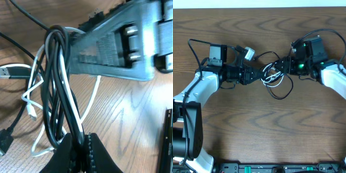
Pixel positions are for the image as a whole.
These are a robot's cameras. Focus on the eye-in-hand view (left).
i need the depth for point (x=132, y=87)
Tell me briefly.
About 45.2 centimetres from the camera.

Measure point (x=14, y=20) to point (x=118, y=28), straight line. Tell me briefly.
roughly 17.2 centimetres

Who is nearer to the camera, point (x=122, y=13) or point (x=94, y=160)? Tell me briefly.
Point (x=94, y=160), it seems.

